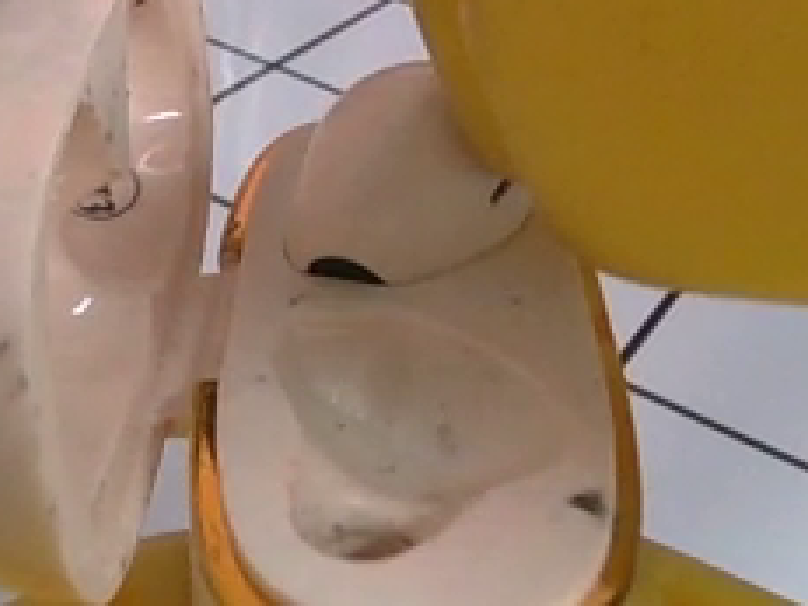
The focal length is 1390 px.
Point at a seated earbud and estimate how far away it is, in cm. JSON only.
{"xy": [397, 204], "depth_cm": 7.9}
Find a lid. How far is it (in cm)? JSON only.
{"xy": [5, 285], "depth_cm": 5.7}
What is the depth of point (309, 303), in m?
0.08
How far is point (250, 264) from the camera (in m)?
0.08
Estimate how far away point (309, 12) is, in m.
0.65
